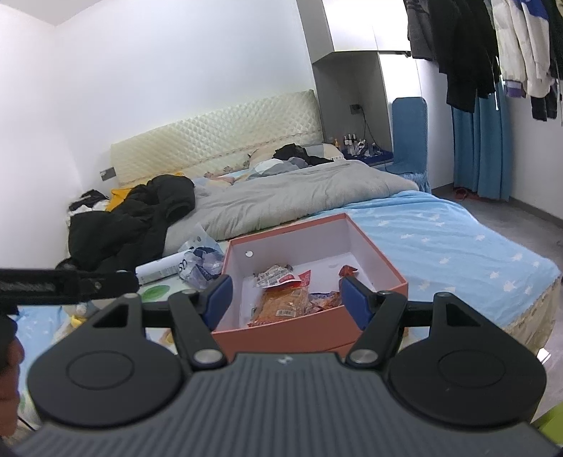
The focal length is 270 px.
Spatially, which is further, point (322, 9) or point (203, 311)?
point (322, 9)

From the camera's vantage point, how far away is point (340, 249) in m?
0.687

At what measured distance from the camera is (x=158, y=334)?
53.3cm

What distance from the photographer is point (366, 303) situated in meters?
0.096

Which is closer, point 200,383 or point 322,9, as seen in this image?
point 200,383

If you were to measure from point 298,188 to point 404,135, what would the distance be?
1.125 metres

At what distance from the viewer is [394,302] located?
0.086 metres

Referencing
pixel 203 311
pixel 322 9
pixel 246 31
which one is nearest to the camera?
pixel 203 311

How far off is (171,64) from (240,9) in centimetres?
77.6

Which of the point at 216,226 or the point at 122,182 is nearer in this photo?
the point at 216,226

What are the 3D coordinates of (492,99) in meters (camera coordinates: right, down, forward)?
(1.591, -0.952, 1.344)

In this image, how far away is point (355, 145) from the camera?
2.138 m

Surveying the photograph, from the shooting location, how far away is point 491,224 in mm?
1499

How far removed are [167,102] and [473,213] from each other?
2.655 metres

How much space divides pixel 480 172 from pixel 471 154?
195 mm

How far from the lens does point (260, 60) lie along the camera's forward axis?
1.902 m

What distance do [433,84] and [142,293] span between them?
2.393 metres

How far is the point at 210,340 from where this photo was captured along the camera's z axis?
6.6 centimetres

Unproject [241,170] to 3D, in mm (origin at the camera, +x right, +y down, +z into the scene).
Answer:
(-323, -466, 2080)

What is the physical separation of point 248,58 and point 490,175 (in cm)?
224.6

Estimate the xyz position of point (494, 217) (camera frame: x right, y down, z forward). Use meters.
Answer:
(1.640, -0.070, 1.568)

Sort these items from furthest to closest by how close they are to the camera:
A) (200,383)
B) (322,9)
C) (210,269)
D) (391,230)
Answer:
(322,9)
(391,230)
(210,269)
(200,383)

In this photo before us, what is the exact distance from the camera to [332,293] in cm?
53.8
